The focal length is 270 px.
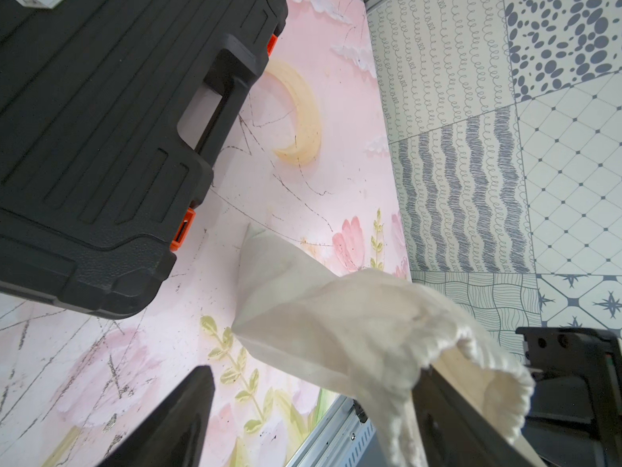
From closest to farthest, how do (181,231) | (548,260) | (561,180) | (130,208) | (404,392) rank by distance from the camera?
(404,392)
(130,208)
(181,231)
(561,180)
(548,260)

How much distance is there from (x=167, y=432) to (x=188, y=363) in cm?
24.3

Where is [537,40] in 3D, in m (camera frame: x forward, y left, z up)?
(0.512, -0.444, 0.354)

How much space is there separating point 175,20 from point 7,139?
14.6cm

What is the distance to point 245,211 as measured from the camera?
0.343 m

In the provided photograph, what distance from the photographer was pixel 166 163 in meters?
0.199

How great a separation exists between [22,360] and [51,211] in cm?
12.2

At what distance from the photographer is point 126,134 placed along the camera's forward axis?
182 mm

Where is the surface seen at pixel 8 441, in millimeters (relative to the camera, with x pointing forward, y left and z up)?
(189, 209, -135)

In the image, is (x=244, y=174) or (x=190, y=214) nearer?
(x=190, y=214)

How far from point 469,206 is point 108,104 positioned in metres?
0.717

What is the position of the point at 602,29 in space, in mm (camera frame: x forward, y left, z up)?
(457, -512, 336)

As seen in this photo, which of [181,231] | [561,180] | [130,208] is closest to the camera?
[130,208]

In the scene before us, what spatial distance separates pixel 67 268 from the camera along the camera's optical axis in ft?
0.515

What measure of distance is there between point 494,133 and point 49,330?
77.4 cm

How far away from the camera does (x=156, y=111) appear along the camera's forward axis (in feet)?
0.651

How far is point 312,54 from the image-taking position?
18.42 inches

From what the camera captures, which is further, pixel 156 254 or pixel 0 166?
pixel 156 254

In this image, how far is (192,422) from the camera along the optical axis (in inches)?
3.26

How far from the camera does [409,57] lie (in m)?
0.665

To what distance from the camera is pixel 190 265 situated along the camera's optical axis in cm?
28.8

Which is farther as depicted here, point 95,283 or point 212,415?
point 212,415

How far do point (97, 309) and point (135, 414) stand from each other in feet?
0.429
